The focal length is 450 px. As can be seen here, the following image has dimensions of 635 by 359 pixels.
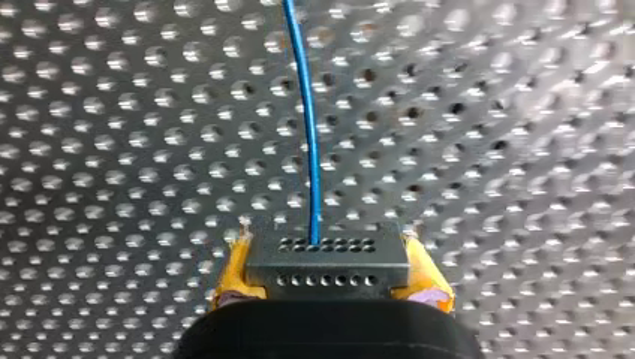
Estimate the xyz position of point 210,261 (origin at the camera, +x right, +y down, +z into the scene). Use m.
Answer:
(-0.064, 0.041, 0.265)

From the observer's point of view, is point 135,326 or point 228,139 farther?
point 135,326

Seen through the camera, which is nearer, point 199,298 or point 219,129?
point 219,129

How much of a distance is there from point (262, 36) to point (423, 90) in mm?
78

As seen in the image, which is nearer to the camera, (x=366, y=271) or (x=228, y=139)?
(x=366, y=271)

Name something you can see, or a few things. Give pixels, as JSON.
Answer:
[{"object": "blue cable", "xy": [309, 112]}]

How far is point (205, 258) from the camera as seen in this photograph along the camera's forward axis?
10.42 inches

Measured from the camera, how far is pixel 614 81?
19.7cm

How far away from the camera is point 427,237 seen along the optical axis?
0.24 metres

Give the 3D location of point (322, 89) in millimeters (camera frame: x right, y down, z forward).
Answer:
(2, -49, 215)

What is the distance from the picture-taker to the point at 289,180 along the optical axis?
237 mm

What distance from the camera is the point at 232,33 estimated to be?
210mm

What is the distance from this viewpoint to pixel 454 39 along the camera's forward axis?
0.653 ft

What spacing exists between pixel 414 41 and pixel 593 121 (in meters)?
0.09

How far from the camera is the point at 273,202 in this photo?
0.800 feet

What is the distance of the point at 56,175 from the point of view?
0.837ft

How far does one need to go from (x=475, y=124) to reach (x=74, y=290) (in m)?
0.26

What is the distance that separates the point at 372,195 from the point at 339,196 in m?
0.02
